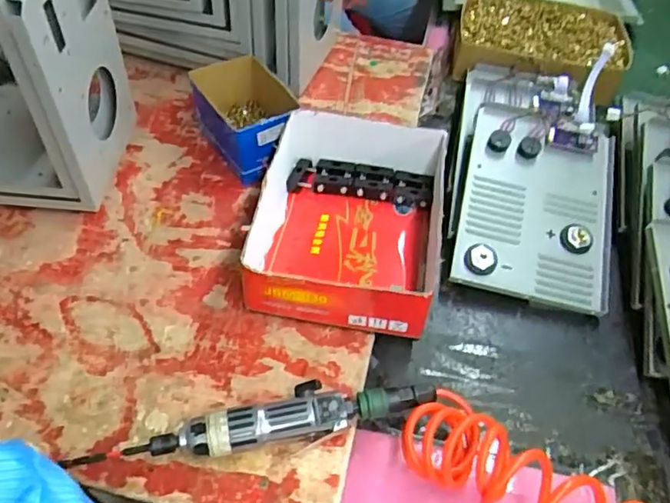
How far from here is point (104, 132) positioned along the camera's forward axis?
728mm

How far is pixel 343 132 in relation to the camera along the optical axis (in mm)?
710

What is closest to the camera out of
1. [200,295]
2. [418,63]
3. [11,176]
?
[200,295]

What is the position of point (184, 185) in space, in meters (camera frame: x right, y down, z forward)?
(-0.202, -0.088, 0.769)

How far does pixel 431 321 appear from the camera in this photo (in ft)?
2.172

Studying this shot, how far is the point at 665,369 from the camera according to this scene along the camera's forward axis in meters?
0.618

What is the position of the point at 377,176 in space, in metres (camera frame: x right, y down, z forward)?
(0.056, -0.098, 0.753)

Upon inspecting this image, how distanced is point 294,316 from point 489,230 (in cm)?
27.0

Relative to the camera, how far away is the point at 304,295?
587mm

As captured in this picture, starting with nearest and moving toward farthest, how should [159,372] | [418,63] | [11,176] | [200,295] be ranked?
[159,372]
[200,295]
[11,176]
[418,63]

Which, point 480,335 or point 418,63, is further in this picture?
point 418,63

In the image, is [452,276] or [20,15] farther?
[452,276]

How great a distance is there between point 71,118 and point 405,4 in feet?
4.413

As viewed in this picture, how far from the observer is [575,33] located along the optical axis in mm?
970

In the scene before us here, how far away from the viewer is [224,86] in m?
0.830

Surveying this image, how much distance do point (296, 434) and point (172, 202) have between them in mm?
364

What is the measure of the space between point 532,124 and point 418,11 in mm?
928

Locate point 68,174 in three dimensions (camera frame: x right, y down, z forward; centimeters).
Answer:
(-31.3, -9.1, 67.6)

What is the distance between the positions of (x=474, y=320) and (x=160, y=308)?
1.185 ft

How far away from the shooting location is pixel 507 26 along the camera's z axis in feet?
3.155

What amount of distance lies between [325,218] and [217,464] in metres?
0.317

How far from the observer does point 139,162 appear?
79.6 centimetres

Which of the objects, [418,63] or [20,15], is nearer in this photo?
[20,15]
